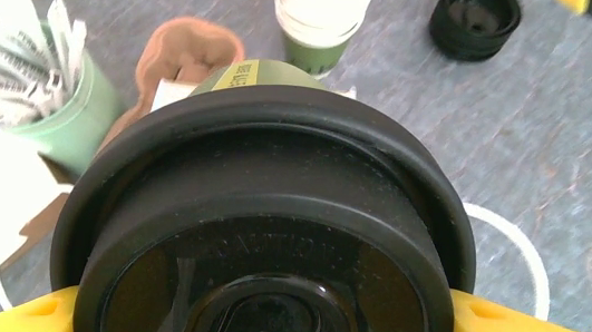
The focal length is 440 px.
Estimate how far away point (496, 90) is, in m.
0.523
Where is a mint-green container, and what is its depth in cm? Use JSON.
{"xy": [67, 136], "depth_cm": 40.4}
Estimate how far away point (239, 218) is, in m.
0.068
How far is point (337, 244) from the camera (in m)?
0.070
